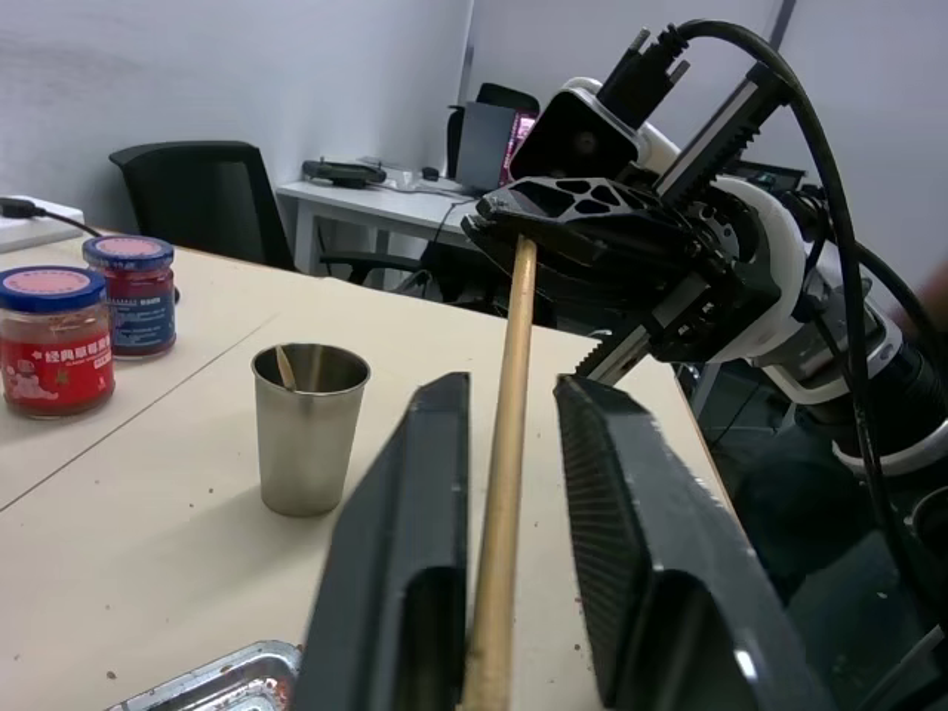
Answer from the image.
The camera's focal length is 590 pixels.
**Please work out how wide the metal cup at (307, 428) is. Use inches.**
2.1in

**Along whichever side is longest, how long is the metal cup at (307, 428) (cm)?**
10.1cm

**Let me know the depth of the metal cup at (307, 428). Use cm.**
31.2cm

